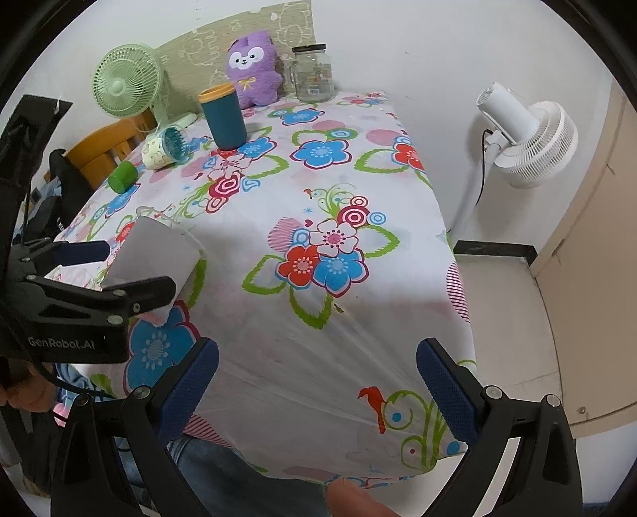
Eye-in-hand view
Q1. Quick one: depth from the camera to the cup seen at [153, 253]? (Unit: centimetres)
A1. Maybe 15.8 centimetres.

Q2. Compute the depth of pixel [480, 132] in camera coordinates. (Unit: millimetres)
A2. I'd estimate 545 millimetres.

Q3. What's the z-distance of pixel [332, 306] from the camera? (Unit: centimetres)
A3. About 16.9 centimetres.

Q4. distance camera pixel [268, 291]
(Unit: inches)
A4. The depth is 7.2 inches.

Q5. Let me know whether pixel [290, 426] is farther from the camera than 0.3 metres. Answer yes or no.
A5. no

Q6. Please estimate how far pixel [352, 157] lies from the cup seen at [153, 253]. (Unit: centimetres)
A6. About 24.7 centimetres.

